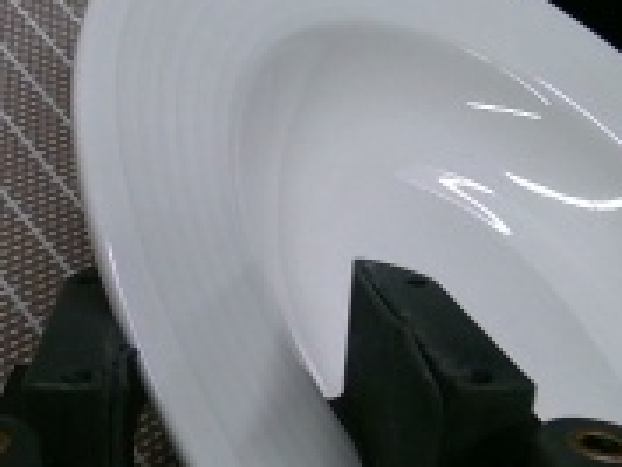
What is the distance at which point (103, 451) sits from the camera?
0.071m

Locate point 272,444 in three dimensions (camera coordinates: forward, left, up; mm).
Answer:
(87, 5, -24)

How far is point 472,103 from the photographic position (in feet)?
0.678

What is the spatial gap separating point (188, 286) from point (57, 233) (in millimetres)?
60

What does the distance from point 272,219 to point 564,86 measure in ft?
0.332

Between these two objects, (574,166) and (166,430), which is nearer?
(166,430)

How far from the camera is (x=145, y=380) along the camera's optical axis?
0.270 ft

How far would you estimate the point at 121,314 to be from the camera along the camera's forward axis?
0.085 metres

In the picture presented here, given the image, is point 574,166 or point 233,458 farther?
point 574,166

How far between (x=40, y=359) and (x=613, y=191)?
0.581 ft

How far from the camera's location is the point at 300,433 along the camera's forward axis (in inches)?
3.57

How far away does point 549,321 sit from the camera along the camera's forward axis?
19.5 centimetres

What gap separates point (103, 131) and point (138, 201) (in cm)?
1.1

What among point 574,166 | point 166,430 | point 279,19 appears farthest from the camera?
point 574,166

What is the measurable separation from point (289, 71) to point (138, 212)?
0.270ft

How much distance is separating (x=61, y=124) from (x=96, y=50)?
0.060 m

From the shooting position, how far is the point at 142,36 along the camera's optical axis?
122 millimetres

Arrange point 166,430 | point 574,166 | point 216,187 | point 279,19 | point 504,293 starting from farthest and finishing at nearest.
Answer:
point 574,166, point 504,293, point 279,19, point 216,187, point 166,430

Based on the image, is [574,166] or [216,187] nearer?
[216,187]

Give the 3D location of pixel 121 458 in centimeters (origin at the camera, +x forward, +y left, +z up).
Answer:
(7.4, 1.9, -2.3)

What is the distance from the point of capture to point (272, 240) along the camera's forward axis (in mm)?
154

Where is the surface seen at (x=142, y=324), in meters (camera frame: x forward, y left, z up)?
(0.085, 0.019, -0.010)

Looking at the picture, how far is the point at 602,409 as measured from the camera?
0.186m
